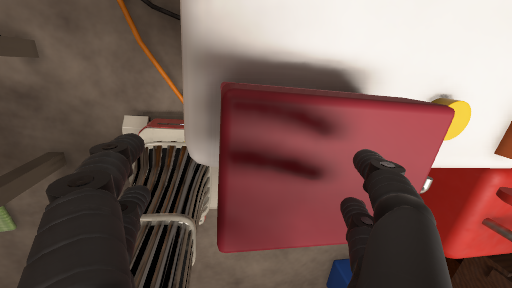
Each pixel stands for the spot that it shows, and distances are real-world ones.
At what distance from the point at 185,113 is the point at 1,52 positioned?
990 mm

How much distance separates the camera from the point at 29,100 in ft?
3.052

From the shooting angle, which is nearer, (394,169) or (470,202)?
(394,169)

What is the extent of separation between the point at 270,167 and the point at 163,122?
2.910 ft

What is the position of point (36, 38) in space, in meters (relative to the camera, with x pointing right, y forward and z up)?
(-0.936, 0.855, 0.450)

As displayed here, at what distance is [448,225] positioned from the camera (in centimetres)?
88.4

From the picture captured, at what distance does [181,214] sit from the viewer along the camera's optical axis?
606mm

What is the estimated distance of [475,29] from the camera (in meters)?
0.273

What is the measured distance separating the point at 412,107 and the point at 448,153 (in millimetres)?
282

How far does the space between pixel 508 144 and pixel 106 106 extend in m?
1.358

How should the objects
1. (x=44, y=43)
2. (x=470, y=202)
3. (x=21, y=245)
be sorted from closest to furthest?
(x=470, y=202), (x=44, y=43), (x=21, y=245)

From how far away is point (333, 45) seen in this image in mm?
249

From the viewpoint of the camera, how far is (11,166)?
40.10 inches

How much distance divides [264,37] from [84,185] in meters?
0.225

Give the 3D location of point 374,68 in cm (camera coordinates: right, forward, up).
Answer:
(15.9, 26.9, 10.1)

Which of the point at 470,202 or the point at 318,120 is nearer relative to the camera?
the point at 318,120

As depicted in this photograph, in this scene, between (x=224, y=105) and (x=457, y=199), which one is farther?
(x=457, y=199)

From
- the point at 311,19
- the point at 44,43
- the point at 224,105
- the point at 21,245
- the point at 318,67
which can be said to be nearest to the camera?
the point at 224,105

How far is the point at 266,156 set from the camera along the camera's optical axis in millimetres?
153

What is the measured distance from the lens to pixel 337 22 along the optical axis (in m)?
0.240

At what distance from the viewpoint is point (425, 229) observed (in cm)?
5.9

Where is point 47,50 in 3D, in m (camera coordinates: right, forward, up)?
(-0.911, 0.876, 0.408)

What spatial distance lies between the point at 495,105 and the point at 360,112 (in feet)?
1.174
